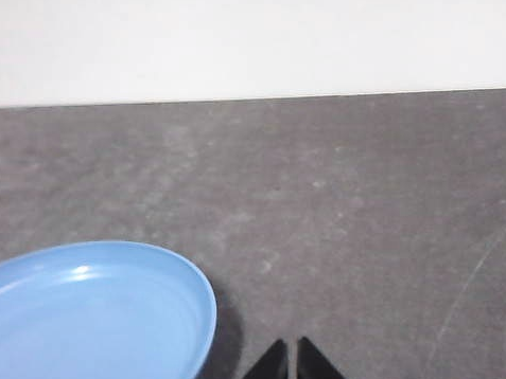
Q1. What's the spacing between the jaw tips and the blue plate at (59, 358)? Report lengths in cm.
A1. 22.2 cm

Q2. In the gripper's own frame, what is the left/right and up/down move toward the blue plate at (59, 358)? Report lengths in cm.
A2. left by 13.9 cm and down by 10.0 cm

